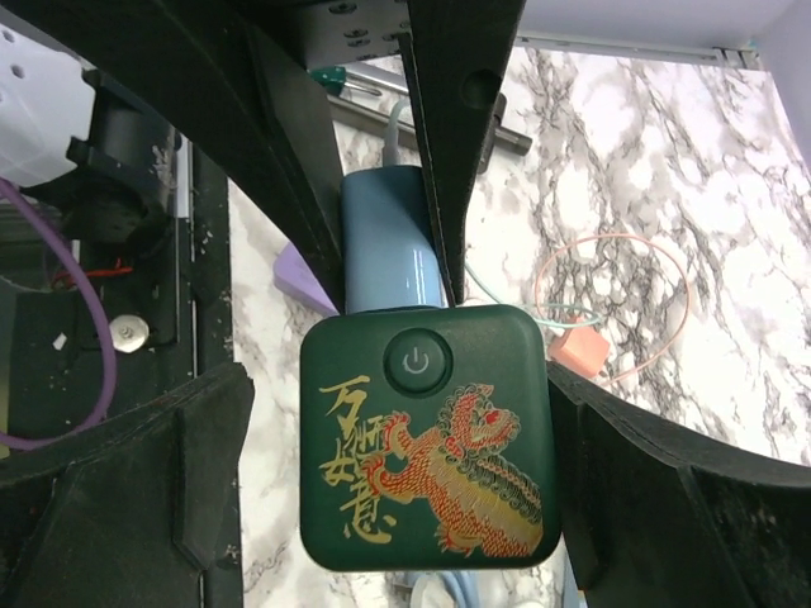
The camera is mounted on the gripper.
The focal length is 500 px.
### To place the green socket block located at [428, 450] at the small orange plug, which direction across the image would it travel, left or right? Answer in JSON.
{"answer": "right"}

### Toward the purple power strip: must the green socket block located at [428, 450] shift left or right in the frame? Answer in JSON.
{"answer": "left"}

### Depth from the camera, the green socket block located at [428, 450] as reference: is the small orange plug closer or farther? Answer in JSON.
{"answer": "farther"}

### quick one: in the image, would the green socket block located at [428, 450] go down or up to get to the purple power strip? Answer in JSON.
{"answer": "up"}

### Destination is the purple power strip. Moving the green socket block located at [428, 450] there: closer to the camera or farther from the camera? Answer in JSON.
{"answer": "farther"}

